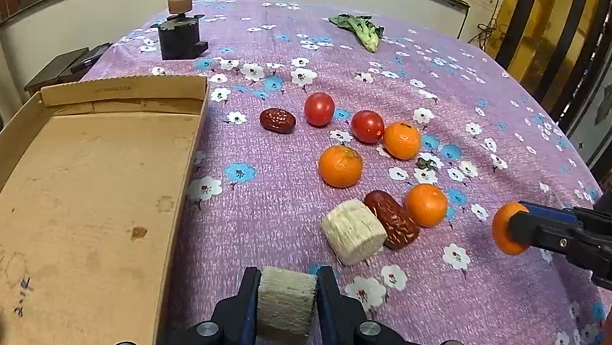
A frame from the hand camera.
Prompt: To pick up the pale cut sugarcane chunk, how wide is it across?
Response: ~2.2 cm

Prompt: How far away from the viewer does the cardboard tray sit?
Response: ~17.0 cm

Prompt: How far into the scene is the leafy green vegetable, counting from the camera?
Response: ~43.3 cm

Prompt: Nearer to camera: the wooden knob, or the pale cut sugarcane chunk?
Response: the pale cut sugarcane chunk

